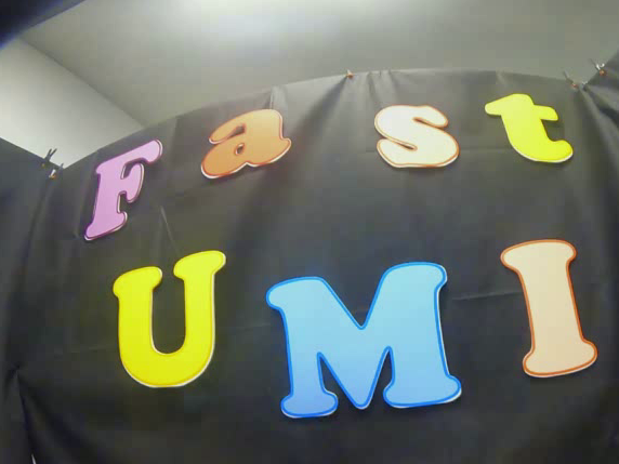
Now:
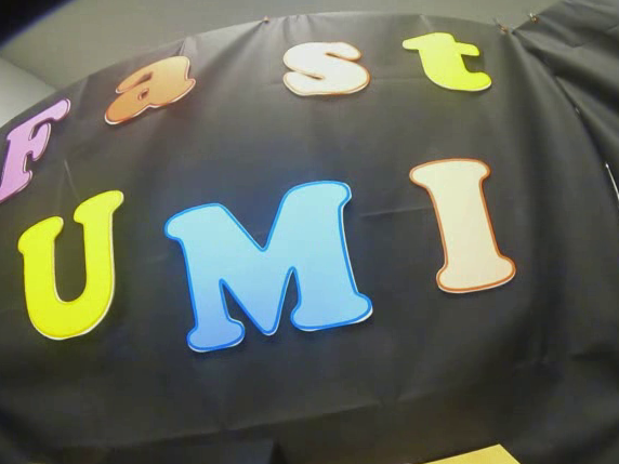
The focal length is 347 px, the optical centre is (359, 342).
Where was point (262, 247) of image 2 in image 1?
[360, 324]
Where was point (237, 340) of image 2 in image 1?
[330, 410]
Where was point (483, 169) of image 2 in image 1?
[569, 250]
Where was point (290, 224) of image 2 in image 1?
[388, 304]
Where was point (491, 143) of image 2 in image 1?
[576, 220]
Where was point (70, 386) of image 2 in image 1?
[156, 430]
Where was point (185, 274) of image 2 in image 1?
[284, 343]
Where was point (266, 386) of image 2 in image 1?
[354, 453]
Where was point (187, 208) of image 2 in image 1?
[289, 278]
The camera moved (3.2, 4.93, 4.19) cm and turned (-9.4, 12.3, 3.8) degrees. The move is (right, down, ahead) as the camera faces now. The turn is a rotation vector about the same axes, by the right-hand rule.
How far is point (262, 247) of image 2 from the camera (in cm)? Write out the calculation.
In image 1: (360, 324)
Lens distortion: too large to triangulate
Depth by eye ≈ 55.8 cm
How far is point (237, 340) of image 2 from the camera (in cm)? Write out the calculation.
In image 1: (330, 410)
Lens distortion: too large to triangulate
Depth by eye ≈ 57.8 cm
